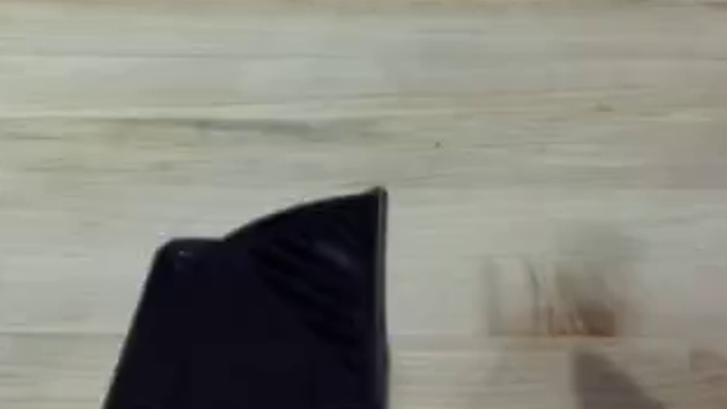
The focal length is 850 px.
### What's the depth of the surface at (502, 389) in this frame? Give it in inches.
19 in

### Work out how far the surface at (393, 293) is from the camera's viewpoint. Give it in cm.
50 cm

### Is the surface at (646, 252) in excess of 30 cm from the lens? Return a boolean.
true

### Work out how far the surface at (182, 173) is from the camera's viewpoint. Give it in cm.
54 cm

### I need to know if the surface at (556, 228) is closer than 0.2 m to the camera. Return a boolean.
false

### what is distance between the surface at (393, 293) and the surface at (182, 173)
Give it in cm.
16 cm

